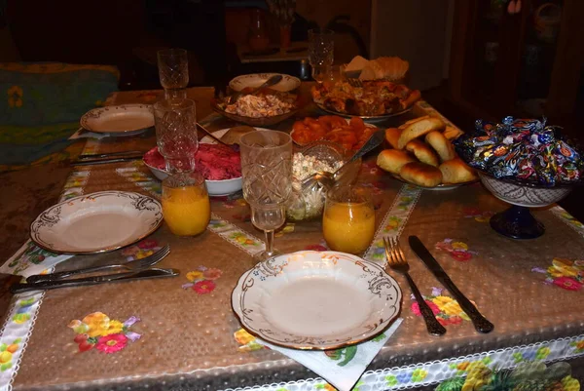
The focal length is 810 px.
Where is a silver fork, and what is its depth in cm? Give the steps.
Pixel: (105, 267)
Edge pixels: (26, 281), (169, 252)
Apparent size = sqrt((169 - 26)^2 + (281 - 252)^2) = 146 px
Physical size: about 21.3 cm
Depth = focal length * physical size / apparent size = 810 * 21.3 / 146 = 118.2 cm
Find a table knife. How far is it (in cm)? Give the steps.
Pixel: (93, 280)
Edge pixels: (10, 290), (179, 272)
Apparent size = sqrt((179 - 10)^2 + (290 - 272)^2) = 170 px
Physical size: about 23.9 cm
Depth = focal length * physical size / apparent size = 810 * 23.9 / 170 = 113.9 cm
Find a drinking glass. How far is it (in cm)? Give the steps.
Pixel: (267, 180)
Edge pixels: (266, 131), (269, 256)
Apparent size = sqrt((269 - 266)^2 + (256 - 131)^2) = 125 px
Physical size: about 18.2 cm
Depth = focal length * physical size / apparent size = 810 * 18.2 / 125 = 117.9 cm
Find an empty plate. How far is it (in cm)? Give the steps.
Pixel: (96, 222)
Edge pixels: (30, 233), (162, 212)
Apparent size = sqrt((162 - 30)^2 + (233 - 212)^2) = 134 px
Physical size: about 21.2 cm
Depth = focal length * physical size / apparent size = 810 * 21.2 / 134 = 128.1 cm
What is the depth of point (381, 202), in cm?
138.8
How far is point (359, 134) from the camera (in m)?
1.571
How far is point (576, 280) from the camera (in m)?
1.145
